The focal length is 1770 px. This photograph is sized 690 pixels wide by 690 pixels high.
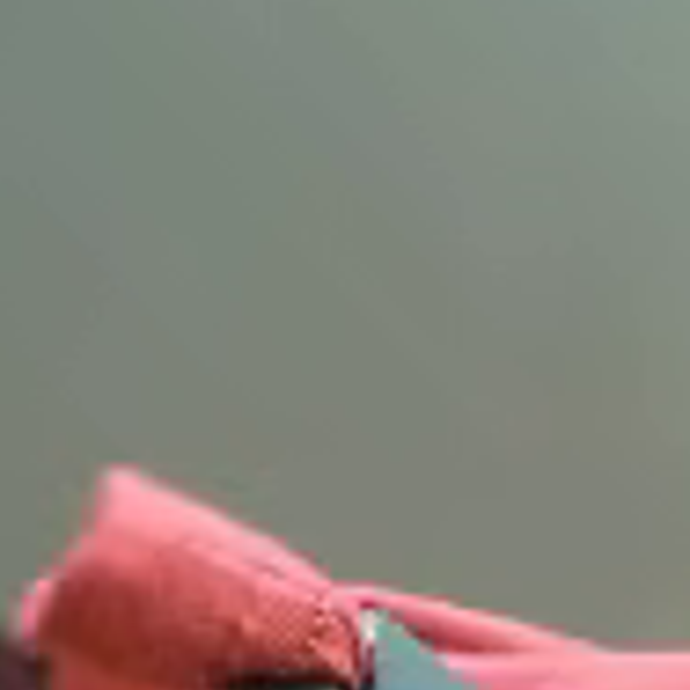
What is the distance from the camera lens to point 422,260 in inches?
13.69

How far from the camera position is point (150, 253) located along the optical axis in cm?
33.7

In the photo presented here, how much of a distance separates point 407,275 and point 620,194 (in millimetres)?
49

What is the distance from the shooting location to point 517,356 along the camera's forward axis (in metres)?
0.35

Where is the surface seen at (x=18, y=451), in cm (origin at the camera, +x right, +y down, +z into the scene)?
(-6.0, 2.0, 32.4)

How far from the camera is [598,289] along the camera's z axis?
0.35 metres

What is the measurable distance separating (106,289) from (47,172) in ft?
0.08

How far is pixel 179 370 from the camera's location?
1.092 ft

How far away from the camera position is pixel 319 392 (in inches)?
13.29

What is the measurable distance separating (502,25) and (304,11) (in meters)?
0.04

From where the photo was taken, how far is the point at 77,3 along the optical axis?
34.5 cm

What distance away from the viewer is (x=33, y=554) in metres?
0.32

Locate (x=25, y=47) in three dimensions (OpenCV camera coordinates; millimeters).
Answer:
(-62, -57, 341)

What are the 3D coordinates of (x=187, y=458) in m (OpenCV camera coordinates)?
(-0.030, 0.021, 0.330)

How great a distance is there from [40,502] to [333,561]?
0.06 m

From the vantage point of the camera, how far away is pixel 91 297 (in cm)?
33.3

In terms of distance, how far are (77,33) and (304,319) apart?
0.07m

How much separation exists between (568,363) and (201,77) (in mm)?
92
